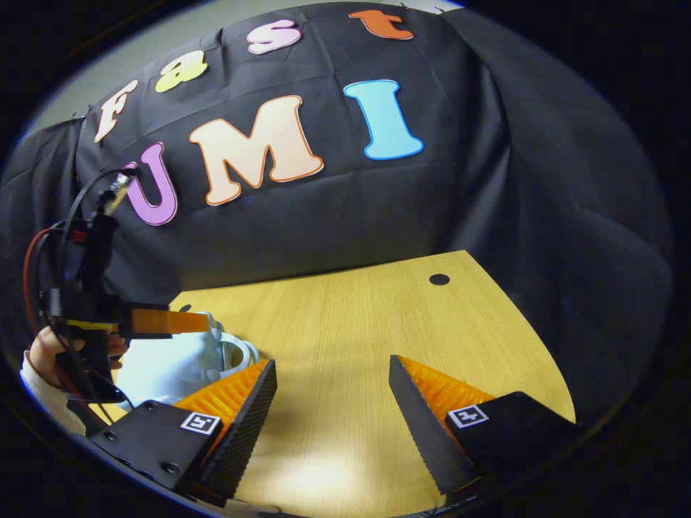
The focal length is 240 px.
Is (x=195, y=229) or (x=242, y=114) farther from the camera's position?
(x=195, y=229)

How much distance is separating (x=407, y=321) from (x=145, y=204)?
0.95 meters

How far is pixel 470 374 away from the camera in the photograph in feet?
1.04

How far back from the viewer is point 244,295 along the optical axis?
28.27 inches

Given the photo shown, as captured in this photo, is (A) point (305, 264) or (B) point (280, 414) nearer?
(B) point (280, 414)

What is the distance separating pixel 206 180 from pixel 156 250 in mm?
398

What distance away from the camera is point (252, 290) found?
29.29 inches

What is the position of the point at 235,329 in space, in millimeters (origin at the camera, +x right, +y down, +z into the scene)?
(-302, 219, 558)

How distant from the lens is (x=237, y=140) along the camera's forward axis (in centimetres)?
54.3

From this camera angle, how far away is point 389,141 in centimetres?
56.6

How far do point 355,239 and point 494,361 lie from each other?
1.747ft

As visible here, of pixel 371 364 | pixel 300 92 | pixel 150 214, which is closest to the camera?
pixel 371 364

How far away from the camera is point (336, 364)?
410 millimetres

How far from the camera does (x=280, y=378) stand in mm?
391

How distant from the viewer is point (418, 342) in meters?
0.42

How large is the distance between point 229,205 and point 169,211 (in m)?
0.24

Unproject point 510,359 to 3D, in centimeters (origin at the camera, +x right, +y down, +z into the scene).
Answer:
(31.2, 20.5, 30.9)
